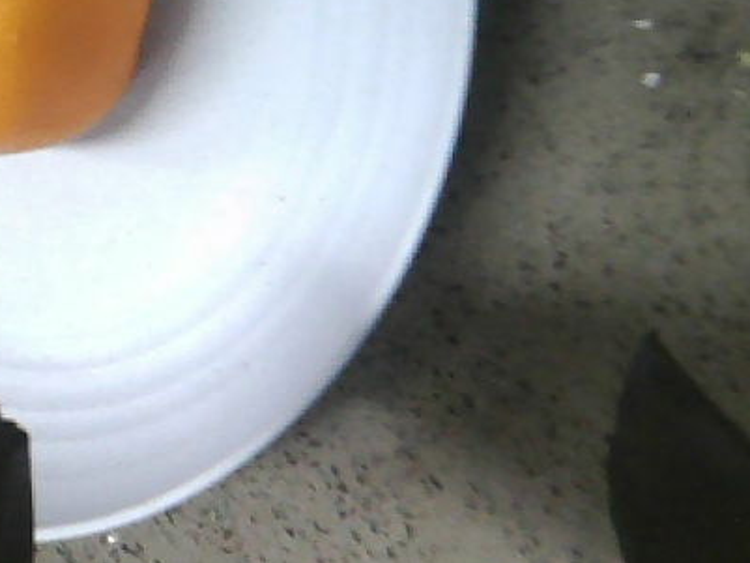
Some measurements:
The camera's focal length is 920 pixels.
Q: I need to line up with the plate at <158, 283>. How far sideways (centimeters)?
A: 3.5 left
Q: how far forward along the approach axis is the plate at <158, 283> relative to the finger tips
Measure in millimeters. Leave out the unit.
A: 94
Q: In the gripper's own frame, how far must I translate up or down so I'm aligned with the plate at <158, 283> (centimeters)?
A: 2.0 down
